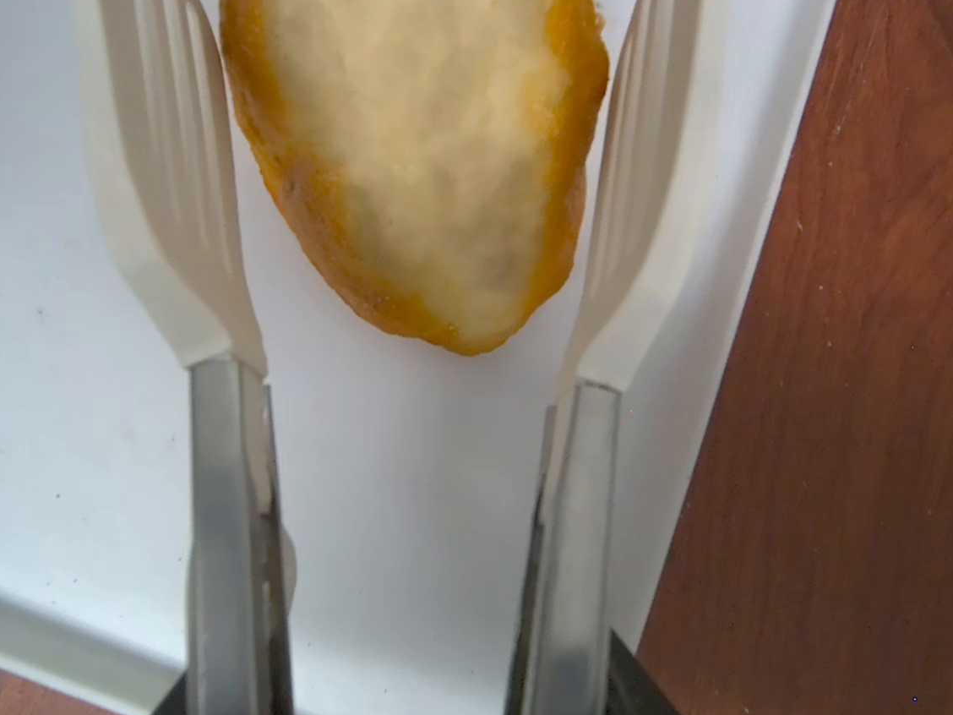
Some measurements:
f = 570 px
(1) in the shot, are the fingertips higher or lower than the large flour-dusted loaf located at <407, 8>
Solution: In the shot, the fingertips appear lower than the large flour-dusted loaf located at <407, 8>.
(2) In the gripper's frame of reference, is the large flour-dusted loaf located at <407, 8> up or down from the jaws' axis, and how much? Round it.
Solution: You'd move 9 cm up.
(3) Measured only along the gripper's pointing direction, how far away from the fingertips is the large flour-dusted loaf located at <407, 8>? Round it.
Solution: Roughly 6 cm ahead of the tips.
